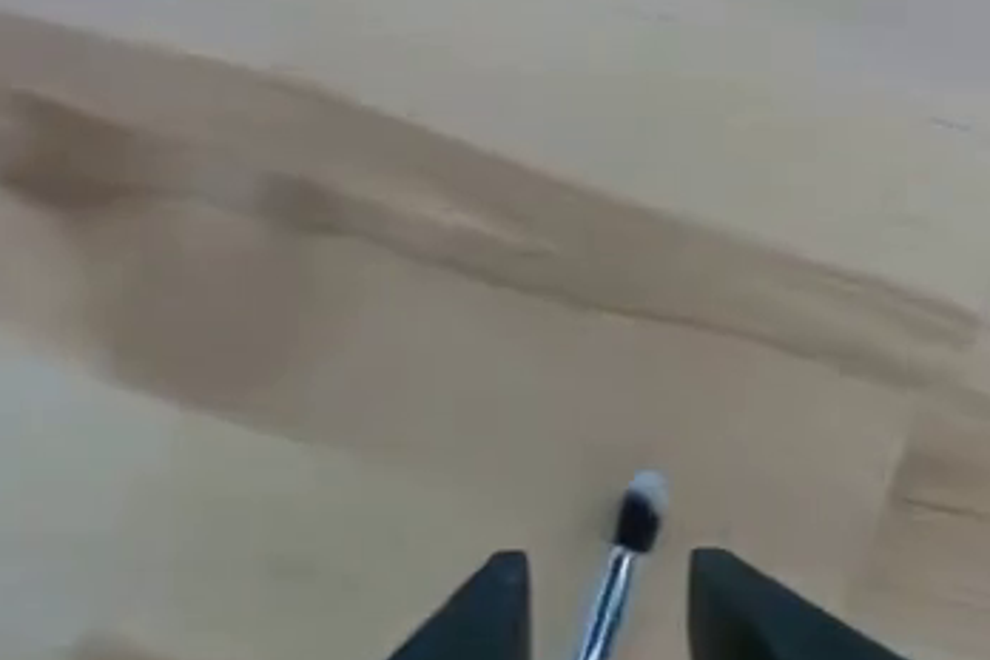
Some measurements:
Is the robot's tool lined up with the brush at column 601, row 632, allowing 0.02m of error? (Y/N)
N
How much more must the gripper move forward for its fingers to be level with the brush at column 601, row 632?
roughly 1.8in
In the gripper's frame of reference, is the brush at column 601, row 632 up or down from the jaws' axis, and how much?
1.4in down
